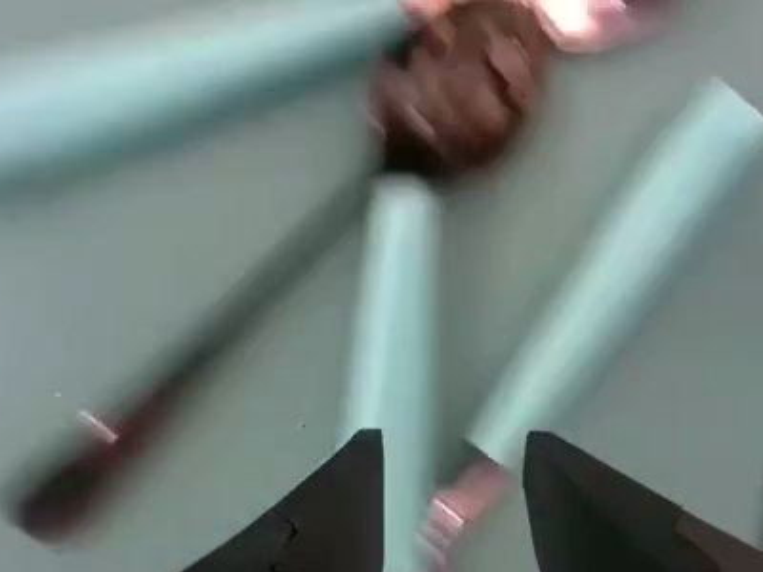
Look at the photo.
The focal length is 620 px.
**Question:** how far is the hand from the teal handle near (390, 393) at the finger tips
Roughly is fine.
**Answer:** around 42 millimetres

